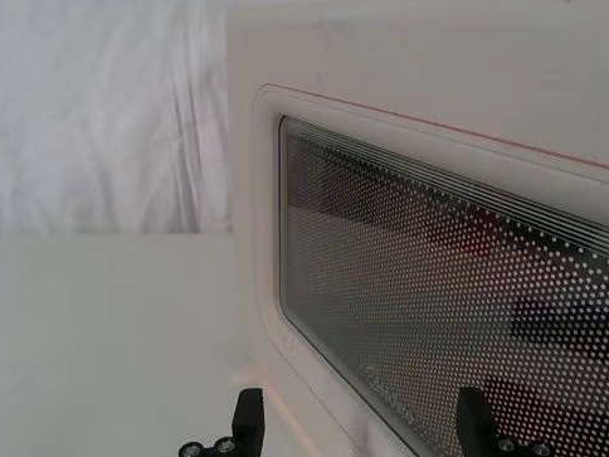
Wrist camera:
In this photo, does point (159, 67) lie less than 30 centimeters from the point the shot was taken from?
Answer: No.
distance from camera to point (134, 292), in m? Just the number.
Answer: 0.51
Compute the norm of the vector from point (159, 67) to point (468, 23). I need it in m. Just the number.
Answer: 0.56
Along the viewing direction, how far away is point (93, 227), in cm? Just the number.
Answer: 71
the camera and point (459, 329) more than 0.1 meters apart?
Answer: Yes.
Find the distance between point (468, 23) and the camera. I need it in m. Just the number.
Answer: 0.15
